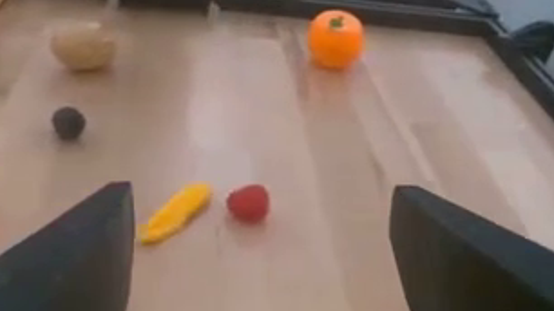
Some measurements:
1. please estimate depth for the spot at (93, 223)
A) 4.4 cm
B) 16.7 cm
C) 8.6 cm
C
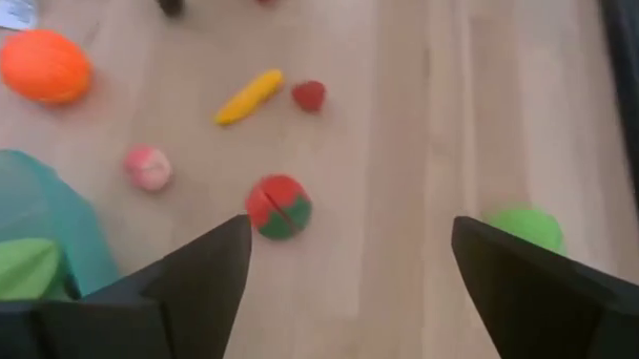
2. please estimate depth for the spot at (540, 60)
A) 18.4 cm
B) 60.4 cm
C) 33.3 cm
C
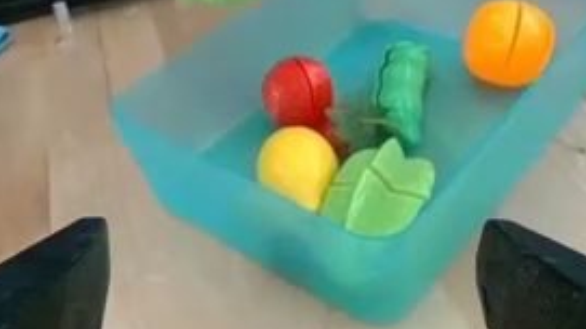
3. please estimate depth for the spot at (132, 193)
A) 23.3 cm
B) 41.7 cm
B
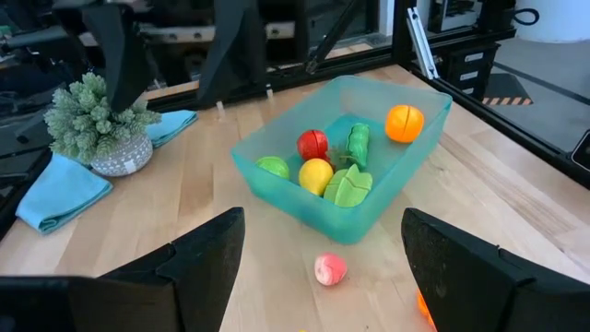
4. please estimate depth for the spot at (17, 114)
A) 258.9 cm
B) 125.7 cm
A
